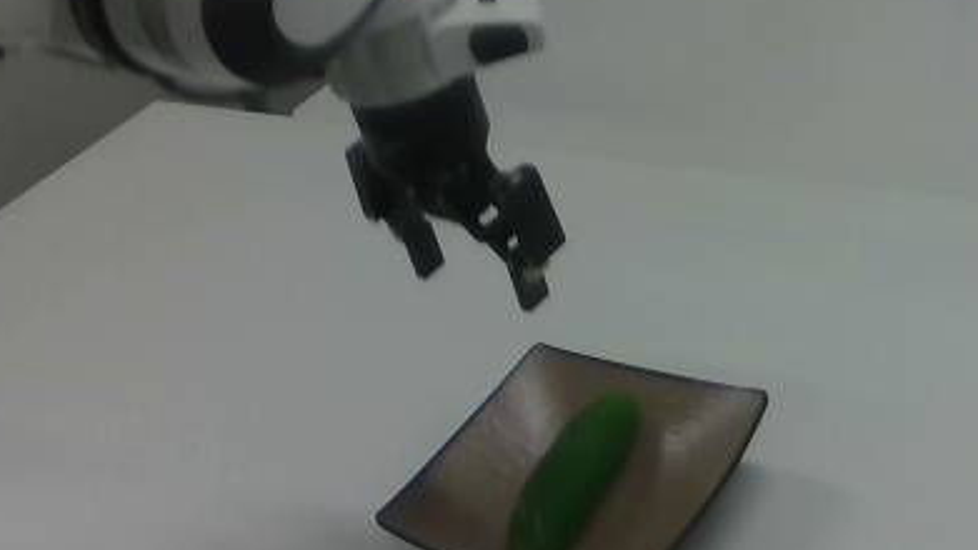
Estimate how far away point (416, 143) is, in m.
0.871
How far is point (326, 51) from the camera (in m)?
0.760
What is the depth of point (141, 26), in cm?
74.5
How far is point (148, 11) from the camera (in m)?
0.737
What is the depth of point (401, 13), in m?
0.819
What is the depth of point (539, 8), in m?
0.857
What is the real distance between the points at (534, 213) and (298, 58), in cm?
19.7
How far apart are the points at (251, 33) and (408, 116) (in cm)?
14.7
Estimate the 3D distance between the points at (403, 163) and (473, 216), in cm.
5.8
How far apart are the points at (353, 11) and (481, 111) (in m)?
0.148
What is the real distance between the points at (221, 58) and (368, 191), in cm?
24.6
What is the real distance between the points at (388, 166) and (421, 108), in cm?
4.7
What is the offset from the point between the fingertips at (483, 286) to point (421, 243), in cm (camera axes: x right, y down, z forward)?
-4.2, -2.8, 0.9
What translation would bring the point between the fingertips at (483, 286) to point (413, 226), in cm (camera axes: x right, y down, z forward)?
-4.5, -3.9, 0.1
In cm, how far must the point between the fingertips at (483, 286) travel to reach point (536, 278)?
6.1
